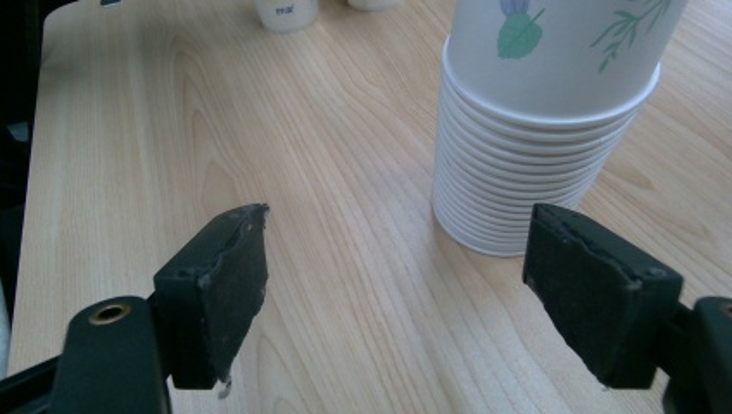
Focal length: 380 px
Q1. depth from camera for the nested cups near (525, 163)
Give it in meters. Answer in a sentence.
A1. The nested cups near (525, 163) sit about 0.134 meters away.

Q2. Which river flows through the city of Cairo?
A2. The Nile

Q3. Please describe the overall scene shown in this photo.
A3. Two dark gripper fingers extend into view above a light wood-grain surface. A stack of white cups stands on the right, the uppermost bearing a green plant design, and two pale containers are partly visible at the top edge.

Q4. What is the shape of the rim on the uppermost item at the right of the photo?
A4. Round

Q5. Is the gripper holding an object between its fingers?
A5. No, the gripper is not holding anything between its fingers.

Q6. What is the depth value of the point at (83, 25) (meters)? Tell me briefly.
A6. Roughly 0.378 meters from the viewpoint.

